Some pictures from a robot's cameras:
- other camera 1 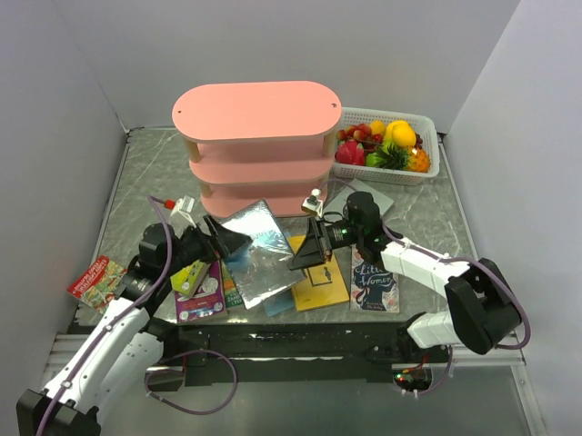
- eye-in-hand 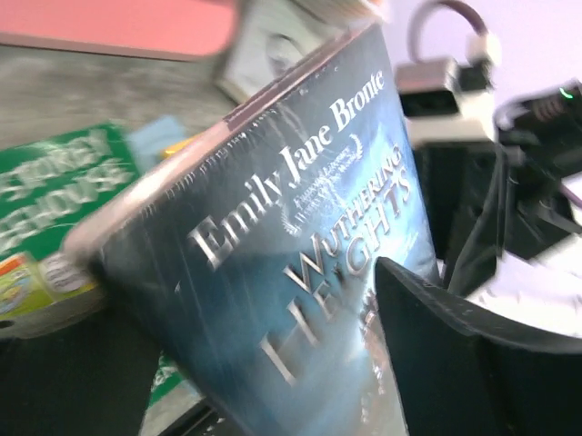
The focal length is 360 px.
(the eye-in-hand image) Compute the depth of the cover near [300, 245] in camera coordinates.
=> 127 mm
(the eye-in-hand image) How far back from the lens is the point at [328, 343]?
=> 142 mm
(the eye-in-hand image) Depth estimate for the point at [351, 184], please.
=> 147 mm
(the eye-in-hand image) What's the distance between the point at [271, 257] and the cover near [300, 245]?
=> 14 mm
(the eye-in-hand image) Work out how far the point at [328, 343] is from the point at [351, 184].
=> 65 mm
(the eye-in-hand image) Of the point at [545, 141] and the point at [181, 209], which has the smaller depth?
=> the point at [181, 209]
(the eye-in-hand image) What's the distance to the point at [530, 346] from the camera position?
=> 56 mm
